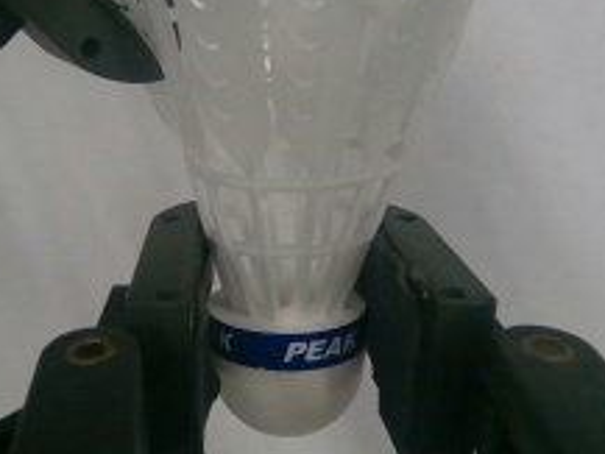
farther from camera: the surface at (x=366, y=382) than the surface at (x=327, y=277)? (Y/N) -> Y
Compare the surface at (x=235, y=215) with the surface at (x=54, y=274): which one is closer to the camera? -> The surface at (x=235, y=215)
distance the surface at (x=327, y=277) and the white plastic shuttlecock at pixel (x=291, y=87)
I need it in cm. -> About 2.8 centimetres
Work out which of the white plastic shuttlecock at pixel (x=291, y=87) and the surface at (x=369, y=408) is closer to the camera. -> The white plastic shuttlecock at pixel (x=291, y=87)
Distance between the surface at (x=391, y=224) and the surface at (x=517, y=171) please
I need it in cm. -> About 9.6 centimetres
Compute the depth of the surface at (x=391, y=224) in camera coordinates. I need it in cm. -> About 10.0 centimetres
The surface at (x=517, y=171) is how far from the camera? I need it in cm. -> About 18.3 centimetres
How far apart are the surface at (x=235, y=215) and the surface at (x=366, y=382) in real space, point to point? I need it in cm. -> About 10.3 centimetres
